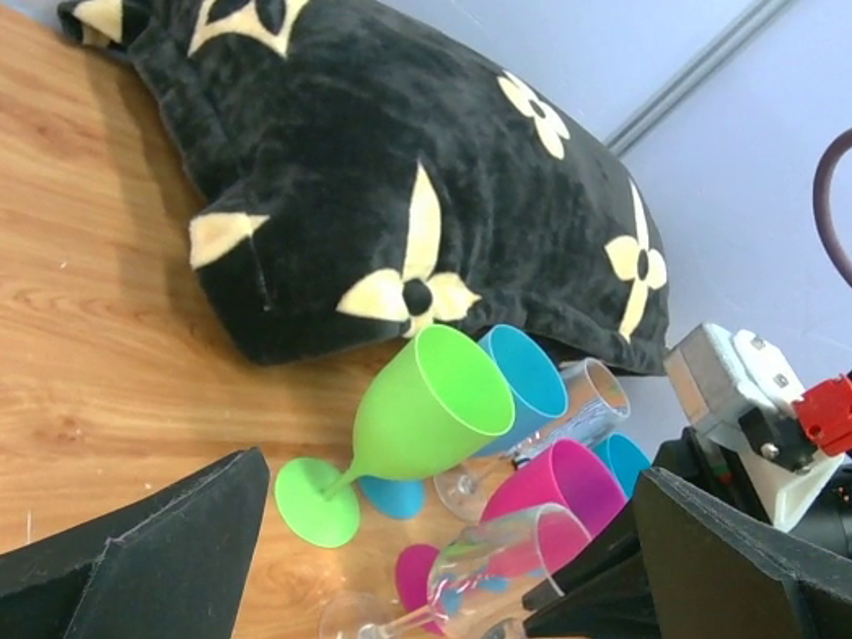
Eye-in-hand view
Aligning the TCP with the green cup at pixel (432, 439) requires a shift to the left.
Moving straight along its axis, the tool tip reaches the level of the green cup at pixel (432, 439) after 14.0cm.
